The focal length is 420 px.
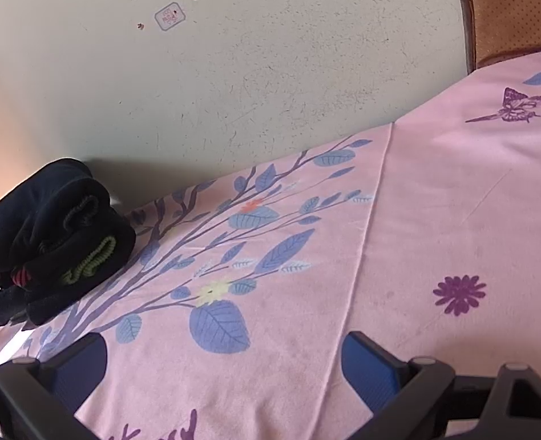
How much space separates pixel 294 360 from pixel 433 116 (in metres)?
0.27

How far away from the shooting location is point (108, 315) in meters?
0.30

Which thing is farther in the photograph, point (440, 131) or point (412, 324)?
point (440, 131)

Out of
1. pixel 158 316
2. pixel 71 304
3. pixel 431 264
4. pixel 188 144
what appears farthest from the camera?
pixel 188 144

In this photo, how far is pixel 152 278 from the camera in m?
0.33

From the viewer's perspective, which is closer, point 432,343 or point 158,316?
point 432,343

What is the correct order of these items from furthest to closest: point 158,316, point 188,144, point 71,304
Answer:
point 188,144, point 71,304, point 158,316

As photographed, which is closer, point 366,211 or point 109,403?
point 109,403

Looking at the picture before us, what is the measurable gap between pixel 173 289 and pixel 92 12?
0.34 meters

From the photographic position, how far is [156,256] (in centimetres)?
37.2

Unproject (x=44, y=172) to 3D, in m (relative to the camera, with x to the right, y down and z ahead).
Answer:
(-0.253, -0.056, 0.422)

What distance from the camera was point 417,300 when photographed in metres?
0.17

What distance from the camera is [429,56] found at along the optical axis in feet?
1.28

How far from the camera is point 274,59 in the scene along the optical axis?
0.43m

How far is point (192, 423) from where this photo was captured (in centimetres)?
16.9

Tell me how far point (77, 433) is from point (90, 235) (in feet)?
1.17

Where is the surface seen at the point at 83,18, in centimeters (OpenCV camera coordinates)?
(-21.1, -23.9, 41.4)

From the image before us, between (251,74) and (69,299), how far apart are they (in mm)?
305

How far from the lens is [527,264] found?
154mm

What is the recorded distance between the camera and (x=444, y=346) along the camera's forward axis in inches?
5.70

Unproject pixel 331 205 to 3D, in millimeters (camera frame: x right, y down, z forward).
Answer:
(43, -10, 297)

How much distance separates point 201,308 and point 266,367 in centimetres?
8.0

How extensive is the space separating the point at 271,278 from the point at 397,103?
27.7cm
